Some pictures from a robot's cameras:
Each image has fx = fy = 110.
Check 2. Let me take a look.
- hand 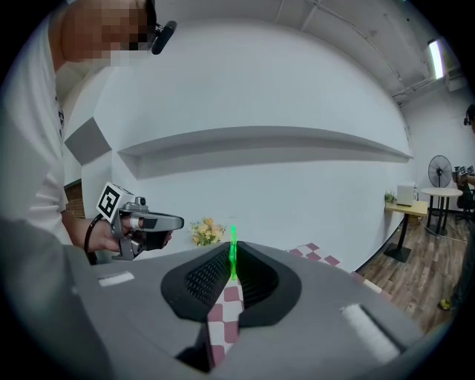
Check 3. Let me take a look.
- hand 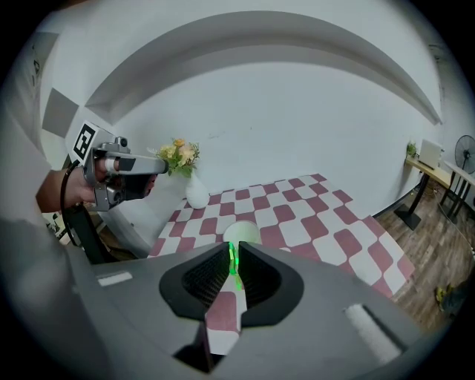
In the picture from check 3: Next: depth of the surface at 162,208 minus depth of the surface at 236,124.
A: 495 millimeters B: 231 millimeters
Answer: B: 231 millimeters
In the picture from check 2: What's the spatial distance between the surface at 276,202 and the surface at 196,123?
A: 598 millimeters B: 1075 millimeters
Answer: A: 598 millimeters
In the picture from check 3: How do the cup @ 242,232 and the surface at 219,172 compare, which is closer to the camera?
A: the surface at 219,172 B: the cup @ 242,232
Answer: B: the cup @ 242,232
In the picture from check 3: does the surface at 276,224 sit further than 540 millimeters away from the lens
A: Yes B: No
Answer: B: No
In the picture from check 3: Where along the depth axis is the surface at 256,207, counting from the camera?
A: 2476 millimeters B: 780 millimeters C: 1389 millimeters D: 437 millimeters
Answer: D: 437 millimeters
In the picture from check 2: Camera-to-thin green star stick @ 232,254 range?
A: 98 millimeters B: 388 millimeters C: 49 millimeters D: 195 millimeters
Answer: A: 98 millimeters
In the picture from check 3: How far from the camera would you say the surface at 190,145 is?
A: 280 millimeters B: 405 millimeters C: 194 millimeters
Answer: B: 405 millimeters
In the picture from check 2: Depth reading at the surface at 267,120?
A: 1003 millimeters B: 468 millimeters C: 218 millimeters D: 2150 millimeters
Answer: B: 468 millimeters
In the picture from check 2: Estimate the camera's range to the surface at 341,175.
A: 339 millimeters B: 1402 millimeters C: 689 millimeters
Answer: C: 689 millimeters
